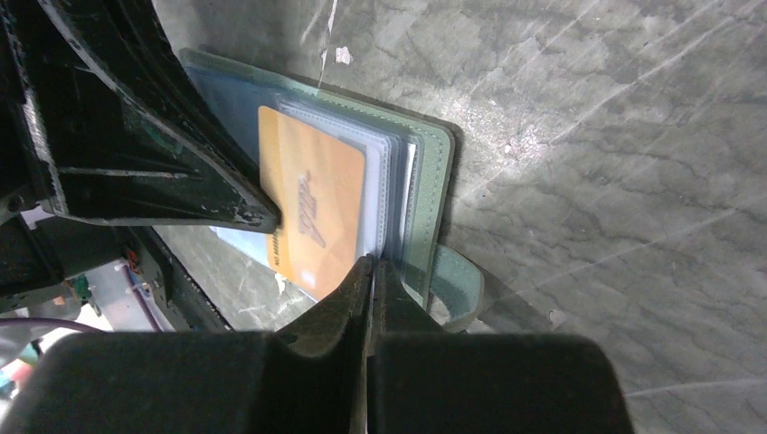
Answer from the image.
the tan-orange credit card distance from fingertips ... 1.8 inches
